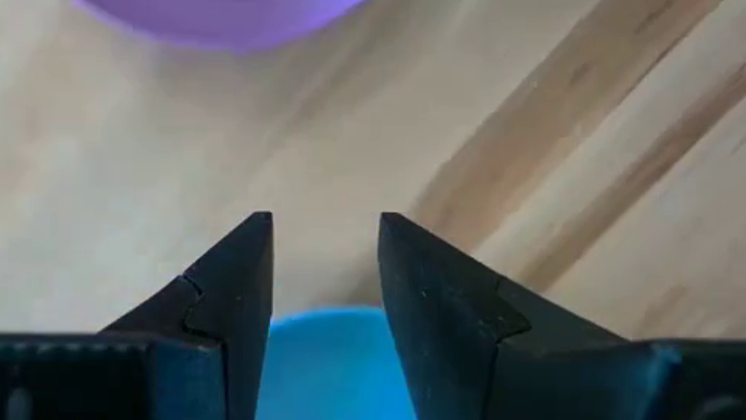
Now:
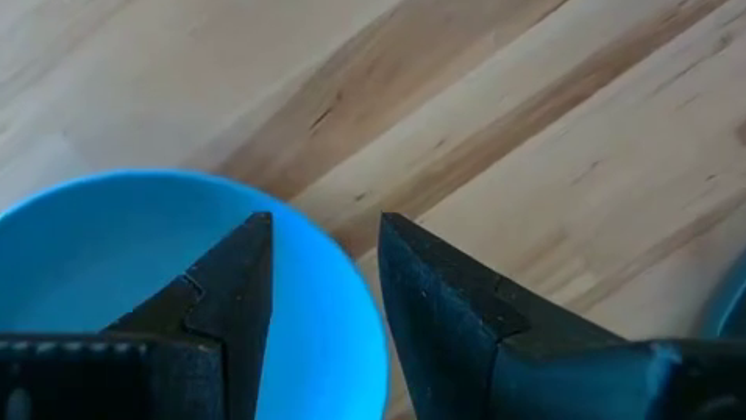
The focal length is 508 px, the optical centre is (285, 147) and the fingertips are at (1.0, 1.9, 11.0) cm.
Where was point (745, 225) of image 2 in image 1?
out of view
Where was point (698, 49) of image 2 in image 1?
out of view
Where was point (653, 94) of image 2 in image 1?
[737, 148]
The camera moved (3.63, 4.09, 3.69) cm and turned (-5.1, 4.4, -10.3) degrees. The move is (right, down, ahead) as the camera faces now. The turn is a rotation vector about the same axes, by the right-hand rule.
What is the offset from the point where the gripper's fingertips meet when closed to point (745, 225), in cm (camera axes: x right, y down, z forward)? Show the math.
Same point in image 1: out of view, so can't triangulate
Depth by eye ≈ 25.5 cm
Right of the camera ≈ 23.4 cm
Down from the camera ≈ 4.0 cm
Offset = (right, down, depth) - fingertips = (23.4, 4.0, 25.5) - (1.0, 1.9, 11.0) = (22.4, 2.1, 14.5) cm
Would closing now pinch that exact spot? no
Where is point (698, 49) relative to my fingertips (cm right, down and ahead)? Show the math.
Same point in image 1: out of view, so can't triangulate
Depth by eye ≈ 23.1 cm
Right of the camera ≈ 19.1 cm
Down from the camera ≈ -4.6 cm
Offset = (right, down, depth) - fingertips = (19.1, -4.6, 23.1) - (1.0, 1.9, 11.0) = (18.1, -6.5, 12.1) cm
Would closing now pinch that exact spot? no
